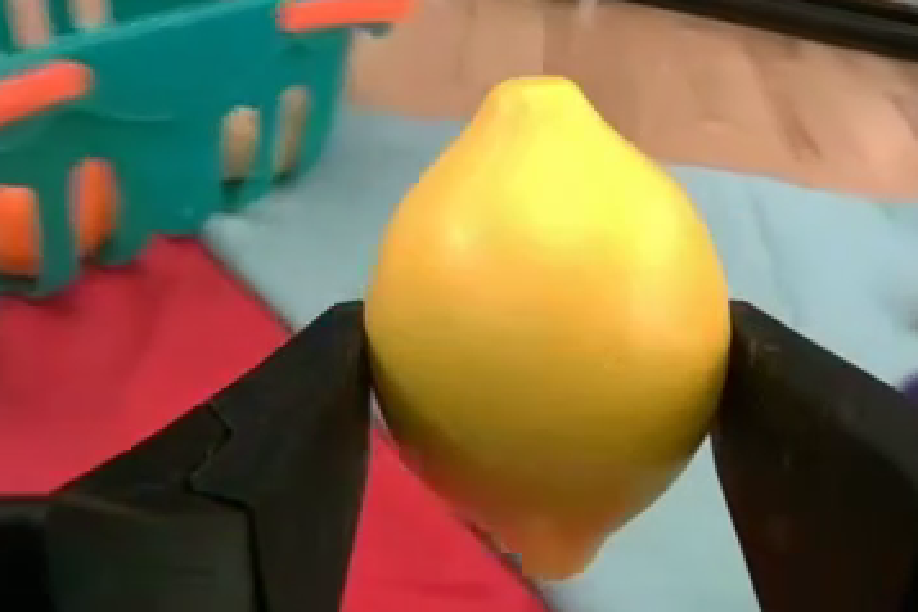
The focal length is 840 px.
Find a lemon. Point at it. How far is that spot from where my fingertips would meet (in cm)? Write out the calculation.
Where the fingertips would meet: at (545, 347), depth ≈ 11.0 cm
Lemon: at (551, 320), depth ≈ 8.4 cm
Ahead = object depth - fingertip depth = 8.4 - 11.0 = -2.6 cm
Right of the fingertips ≈ -0.2 cm
Down from the fingertips ≈ -0.7 cm
Straight-line distance = sqrt(ahead^2 + right^2 + down^2) = sqrt((-2.6)^2 + (-0.2)^2 + (-0.7)^2) = 2.7 cm
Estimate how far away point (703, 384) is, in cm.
8.8
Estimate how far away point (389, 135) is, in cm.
38.9
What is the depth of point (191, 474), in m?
0.063
